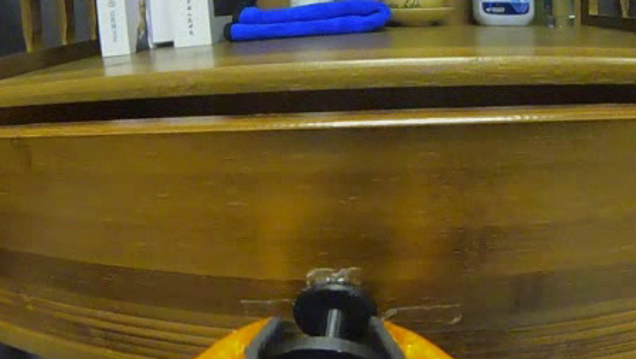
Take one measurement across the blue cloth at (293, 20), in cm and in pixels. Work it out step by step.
Physical size ≈ 13.2 cm
Edges: (232, 24), (389, 14)
Size in the image = √((389 - 232)² + (24 - 14)²) = 157 px
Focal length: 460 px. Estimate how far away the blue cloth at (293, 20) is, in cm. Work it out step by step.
Distance from the camera = focal length × physical size / size in the image = 460 × 13.2 / 157 = 38.7 cm
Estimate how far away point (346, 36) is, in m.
0.350
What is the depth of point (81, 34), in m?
0.380
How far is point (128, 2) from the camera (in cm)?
35.0
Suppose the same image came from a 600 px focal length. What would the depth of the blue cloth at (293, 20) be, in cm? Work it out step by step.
Distance from the camera = focal length × physical size / size in the image = 600 × 13.2 / 157 = 50.4 cm
